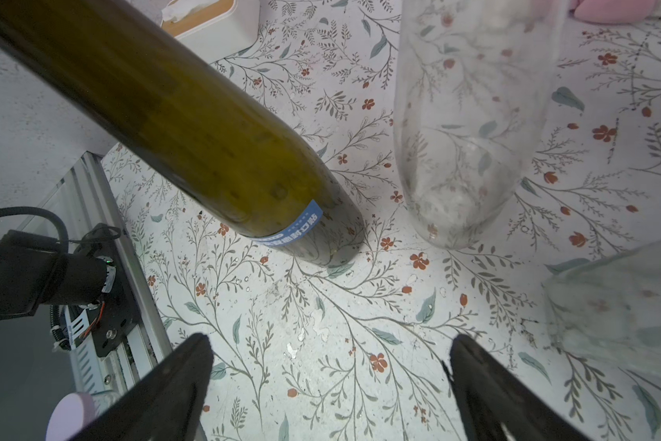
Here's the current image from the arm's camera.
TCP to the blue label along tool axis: 8.2 centimeters
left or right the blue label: left
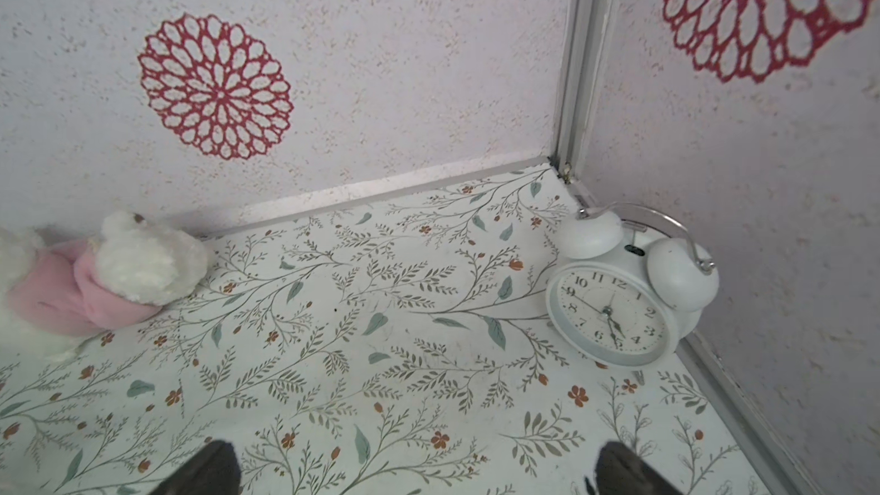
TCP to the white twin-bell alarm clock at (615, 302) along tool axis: 19.9 centimeters
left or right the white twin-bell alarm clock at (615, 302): right
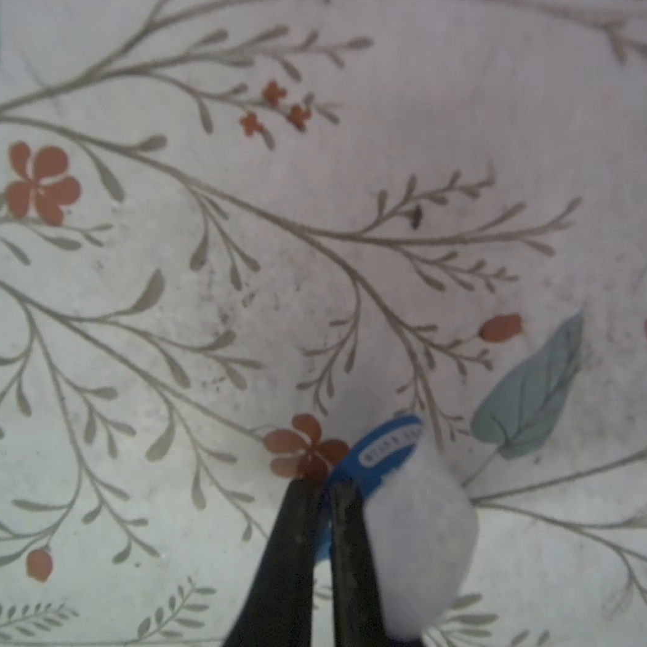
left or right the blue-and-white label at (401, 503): right
